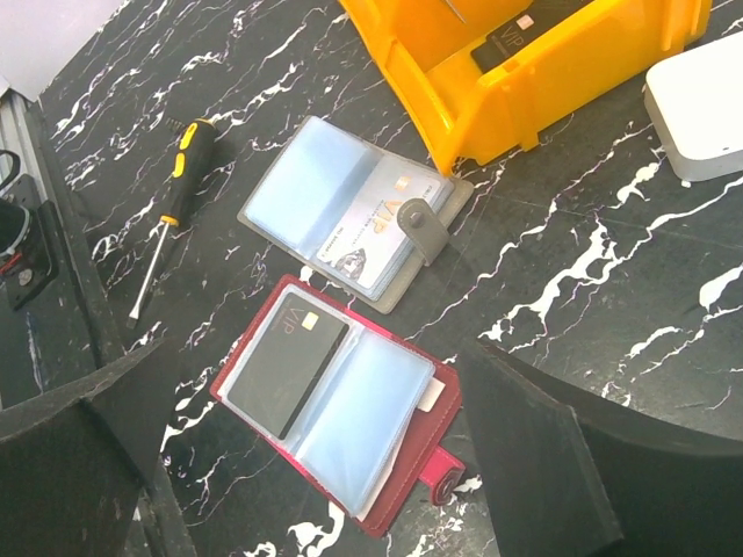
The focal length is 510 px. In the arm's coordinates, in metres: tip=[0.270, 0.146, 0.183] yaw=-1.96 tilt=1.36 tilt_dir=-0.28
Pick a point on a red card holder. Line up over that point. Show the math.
Red card holder: pixel (426, 464)
Going straight down, the gripper lands at: (440, 429)
Error right in the picture ~ -0.010 m
Error up in the picture ~ -0.017 m
Picture right, in the arm's axes = (cos(yaw), sin(yaw)) = (cos(-1.96), sin(-1.96)) = (-0.379, -0.925)
Picture up, in the arm's axes = (-sin(yaw), cos(yaw)) = (0.925, -0.379)
Move = error right * picture right + error up * picture up = -0.010 * (-0.379, -0.925) + (-0.017) * (0.925, -0.379) = (-0.012, 0.016) m
Goal = tip + move = (0.270, 0.146) + (-0.012, 0.016) = (0.258, 0.162) m
Distance to move = sqrt((-0.012)**2 + 0.016**2) = 0.02000 m
Lined up before the move (within 0.02 m)? 0.02000 >= 0.02, so no
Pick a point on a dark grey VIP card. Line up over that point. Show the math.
Dark grey VIP card: pixel (300, 341)
Going straight down, the gripper lands at: (440, 429)
Error right in the picture ~ -0.085 m
Error up in the picture ~ 0.065 m
Picture right, in the arm's axes = (cos(yaw), sin(yaw)) = (cos(-1.96), sin(-1.96)) = (-0.379, -0.925)
Picture up, in the arm's axes = (-sin(yaw), cos(yaw)) = (0.925, -0.379)
Move = error right * picture right + error up * picture up = -0.085 * (-0.379, -0.925) + 0.065 * (0.925, -0.379) = (0.092, 0.054) m
Goal = tip + move = (0.270, 0.146) + (0.092, 0.054) = (0.362, 0.200) m
Distance to move = sqrt(0.092**2 + 0.054**2) = 0.107 m
Lined up before the move (within 0.02 m)? 0.107 >= 0.02, so no
